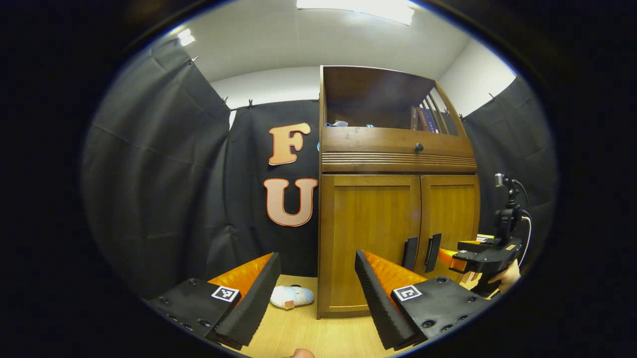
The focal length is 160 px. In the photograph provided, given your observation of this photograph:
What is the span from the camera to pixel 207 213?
715mm

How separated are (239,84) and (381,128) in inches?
86.78

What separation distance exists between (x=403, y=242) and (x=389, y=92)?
804 mm

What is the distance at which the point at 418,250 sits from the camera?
1.108 ft

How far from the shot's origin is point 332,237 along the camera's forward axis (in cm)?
37.5

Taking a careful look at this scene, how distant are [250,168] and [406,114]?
1017 mm

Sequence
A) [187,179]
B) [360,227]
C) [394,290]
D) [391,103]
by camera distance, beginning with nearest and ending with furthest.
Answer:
[394,290] < [360,227] < [187,179] < [391,103]

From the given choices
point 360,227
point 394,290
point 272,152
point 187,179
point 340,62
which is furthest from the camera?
point 340,62

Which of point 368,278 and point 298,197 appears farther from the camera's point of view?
point 298,197

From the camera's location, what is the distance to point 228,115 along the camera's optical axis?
970 millimetres

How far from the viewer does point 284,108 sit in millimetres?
1067

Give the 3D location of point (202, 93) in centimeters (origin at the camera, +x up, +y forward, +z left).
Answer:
(58.2, 60.2, 66.8)

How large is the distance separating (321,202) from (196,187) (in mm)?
708

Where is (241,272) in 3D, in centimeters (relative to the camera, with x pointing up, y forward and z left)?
(-8.1, 9.4, 5.9)

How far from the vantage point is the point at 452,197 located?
352 mm

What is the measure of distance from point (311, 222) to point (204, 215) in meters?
0.62

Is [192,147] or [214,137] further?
[214,137]

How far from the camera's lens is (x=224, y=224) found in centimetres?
79.8

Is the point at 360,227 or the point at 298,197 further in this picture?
the point at 298,197

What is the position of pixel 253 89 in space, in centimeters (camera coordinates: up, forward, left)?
(120.8, 144.3, 74.0)

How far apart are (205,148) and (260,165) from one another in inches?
14.82

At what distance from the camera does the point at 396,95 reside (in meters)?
0.67

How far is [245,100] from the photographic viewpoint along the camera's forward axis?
3.677 ft
